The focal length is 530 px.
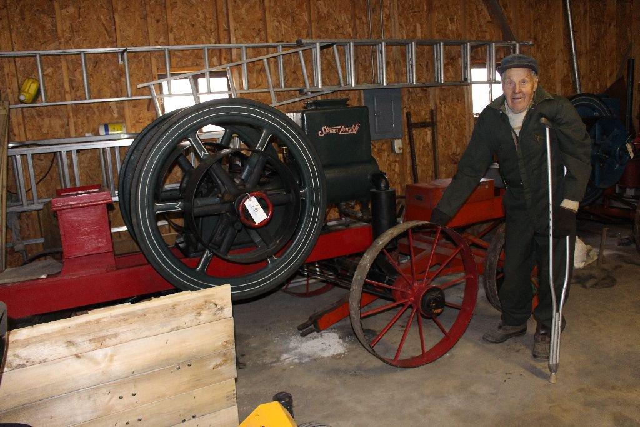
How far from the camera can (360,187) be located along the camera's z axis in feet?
11.7

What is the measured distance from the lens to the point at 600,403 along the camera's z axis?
274 cm

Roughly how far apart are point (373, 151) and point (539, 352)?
11.7 ft

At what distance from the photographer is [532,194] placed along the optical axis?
126 inches

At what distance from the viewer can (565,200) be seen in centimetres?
303

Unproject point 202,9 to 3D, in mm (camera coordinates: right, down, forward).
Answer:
(-1220, -2116, 5523)

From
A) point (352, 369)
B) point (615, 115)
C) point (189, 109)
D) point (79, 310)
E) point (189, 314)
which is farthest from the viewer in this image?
point (615, 115)

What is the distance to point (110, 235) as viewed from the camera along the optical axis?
9.86 feet

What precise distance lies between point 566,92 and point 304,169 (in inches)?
229

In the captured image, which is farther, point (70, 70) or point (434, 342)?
point (70, 70)

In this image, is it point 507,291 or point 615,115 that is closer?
point 507,291

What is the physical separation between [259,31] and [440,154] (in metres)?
2.69

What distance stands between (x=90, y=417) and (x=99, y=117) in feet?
13.0

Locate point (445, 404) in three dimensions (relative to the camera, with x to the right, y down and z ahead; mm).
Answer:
(667, 1014, 2838)

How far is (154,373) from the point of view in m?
2.12

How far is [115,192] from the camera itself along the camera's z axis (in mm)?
5062

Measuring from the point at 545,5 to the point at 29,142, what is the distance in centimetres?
650

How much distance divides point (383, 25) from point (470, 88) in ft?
4.77

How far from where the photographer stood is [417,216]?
13.9 ft

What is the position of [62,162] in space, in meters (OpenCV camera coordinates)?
(-2.34, -0.46, 4.84)

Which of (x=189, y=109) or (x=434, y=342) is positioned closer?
(x=189, y=109)

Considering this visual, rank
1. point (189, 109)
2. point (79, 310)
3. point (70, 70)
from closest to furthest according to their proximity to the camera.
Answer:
point (189, 109) → point (79, 310) → point (70, 70)

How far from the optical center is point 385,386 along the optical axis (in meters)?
3.07
